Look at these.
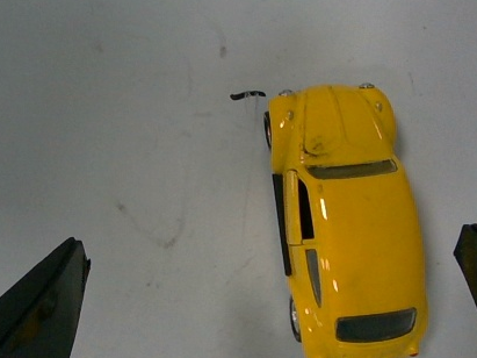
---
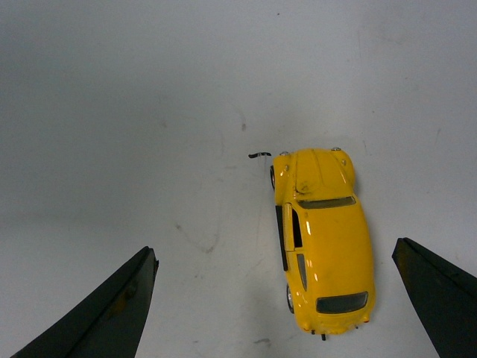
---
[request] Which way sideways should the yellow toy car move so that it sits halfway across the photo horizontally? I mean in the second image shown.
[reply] Left
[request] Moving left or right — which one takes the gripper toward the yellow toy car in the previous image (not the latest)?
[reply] Right
